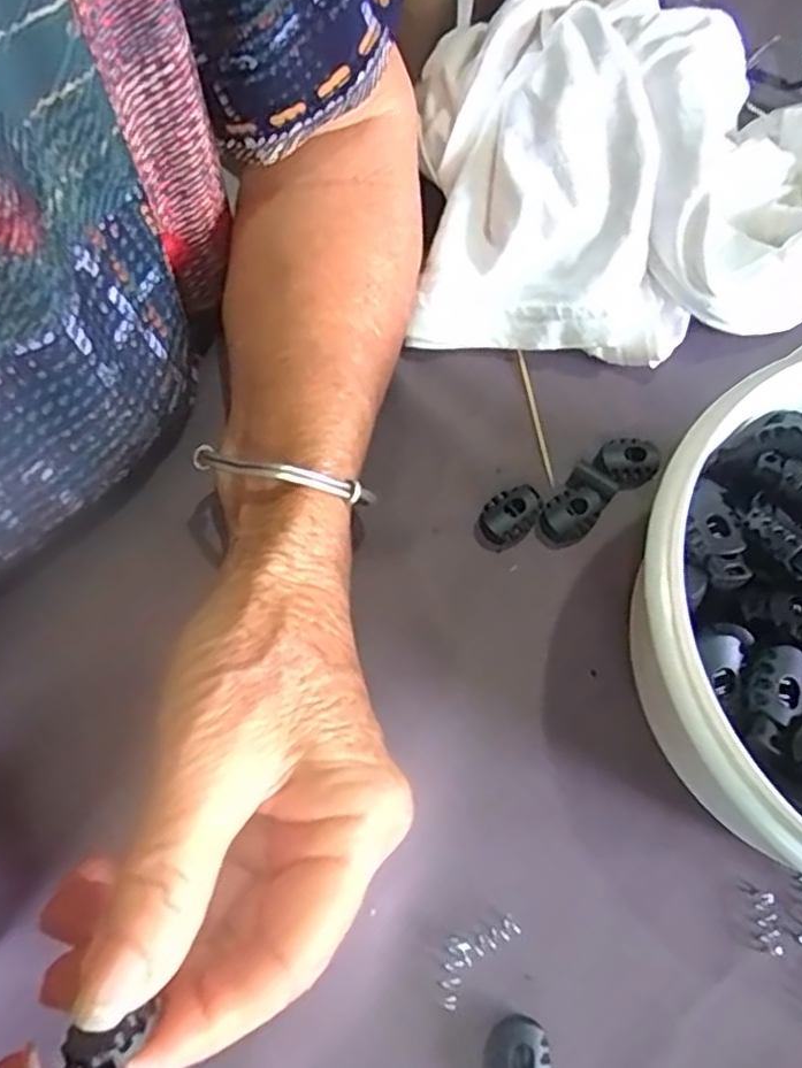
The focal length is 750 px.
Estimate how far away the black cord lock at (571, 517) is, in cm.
27.6
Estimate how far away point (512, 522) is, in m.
0.269
